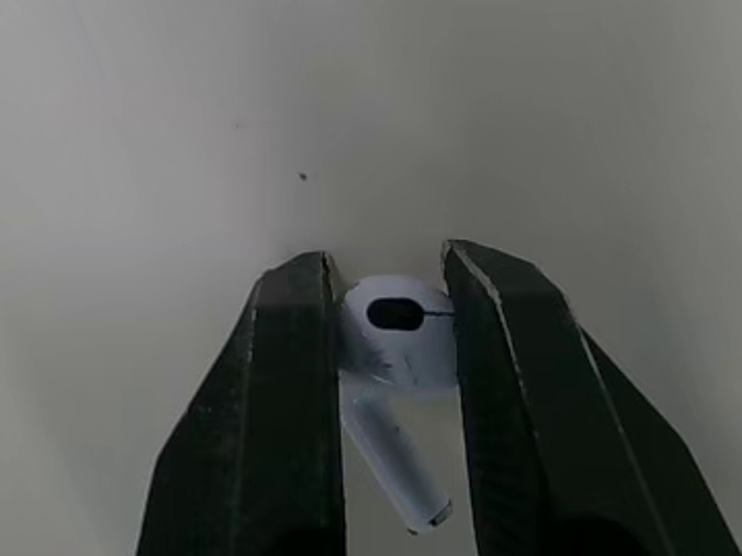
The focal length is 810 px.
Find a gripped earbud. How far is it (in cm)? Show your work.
Position in the image: (402, 337)
Edge pixels: (398, 275), (398, 515)
Apparent size = 515 − 275 = 240 px
Actual size ≈ 3.0 cm
Depth = focal length × actual size ÷ apparent size = 810 × 3.0 ÷ 240 = 10.1 cm
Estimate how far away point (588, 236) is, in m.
0.099
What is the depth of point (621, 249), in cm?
9.9
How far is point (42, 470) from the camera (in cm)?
11.0
